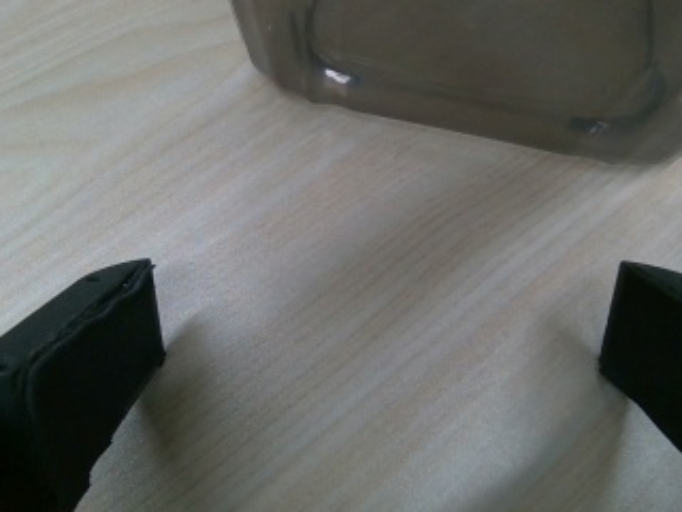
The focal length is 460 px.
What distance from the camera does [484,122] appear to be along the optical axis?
0.413 ft

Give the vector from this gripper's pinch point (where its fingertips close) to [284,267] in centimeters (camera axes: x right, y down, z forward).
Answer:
(-2.2, -0.5, -0.5)

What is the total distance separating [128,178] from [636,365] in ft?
0.39

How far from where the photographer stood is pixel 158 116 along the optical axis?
127 millimetres

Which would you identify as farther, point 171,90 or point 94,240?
point 171,90

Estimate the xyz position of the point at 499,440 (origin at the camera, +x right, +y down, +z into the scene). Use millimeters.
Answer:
(32, 37, 93)

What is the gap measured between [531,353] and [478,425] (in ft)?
0.07

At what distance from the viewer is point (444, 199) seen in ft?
0.38

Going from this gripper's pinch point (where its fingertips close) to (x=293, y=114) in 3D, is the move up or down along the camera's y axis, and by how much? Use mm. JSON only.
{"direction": "up", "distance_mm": 47}

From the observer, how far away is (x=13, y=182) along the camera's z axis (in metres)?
0.12

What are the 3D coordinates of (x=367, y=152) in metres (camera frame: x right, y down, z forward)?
(0.007, -0.027, 0.122)

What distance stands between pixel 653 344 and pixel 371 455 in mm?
55

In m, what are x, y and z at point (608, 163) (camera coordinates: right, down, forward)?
(0.071, -0.025, 0.122)

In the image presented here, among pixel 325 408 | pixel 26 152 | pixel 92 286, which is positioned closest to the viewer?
pixel 92 286

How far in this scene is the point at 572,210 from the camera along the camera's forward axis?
11.6cm

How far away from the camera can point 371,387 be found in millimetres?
97

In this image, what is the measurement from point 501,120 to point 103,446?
11.8cm

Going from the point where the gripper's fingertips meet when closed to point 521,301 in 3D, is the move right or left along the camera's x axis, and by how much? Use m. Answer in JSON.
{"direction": "right", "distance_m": 0.032}

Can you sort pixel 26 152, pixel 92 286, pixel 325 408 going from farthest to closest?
1. pixel 26 152
2. pixel 325 408
3. pixel 92 286

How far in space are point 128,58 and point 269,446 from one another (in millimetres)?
117

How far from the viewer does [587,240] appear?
0.11m

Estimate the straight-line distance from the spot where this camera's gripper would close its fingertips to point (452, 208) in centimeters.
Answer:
2.7

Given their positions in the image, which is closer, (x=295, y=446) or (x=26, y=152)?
(x=295, y=446)

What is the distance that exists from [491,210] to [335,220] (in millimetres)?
39

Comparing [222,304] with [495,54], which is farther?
[495,54]

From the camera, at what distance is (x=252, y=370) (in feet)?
0.32

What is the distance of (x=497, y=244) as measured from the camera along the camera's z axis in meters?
0.11
